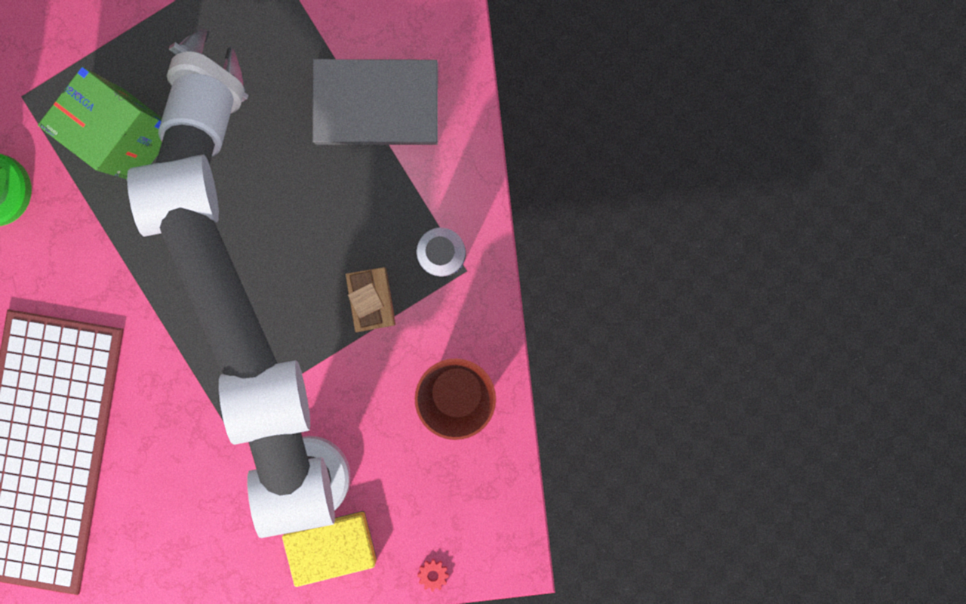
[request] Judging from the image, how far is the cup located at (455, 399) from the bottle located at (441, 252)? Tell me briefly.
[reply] Roughly 0.7ft in a straight line.
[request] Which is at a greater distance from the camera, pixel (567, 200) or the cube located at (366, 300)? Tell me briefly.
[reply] Pixel (567, 200) sits farther back.
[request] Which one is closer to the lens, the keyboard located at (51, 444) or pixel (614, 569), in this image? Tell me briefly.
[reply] That's the keyboard located at (51, 444).
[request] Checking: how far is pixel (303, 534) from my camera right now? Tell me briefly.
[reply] Somewhere near 6.0ft.
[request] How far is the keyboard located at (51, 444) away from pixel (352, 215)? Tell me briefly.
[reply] Around 1.4ft, point to point.
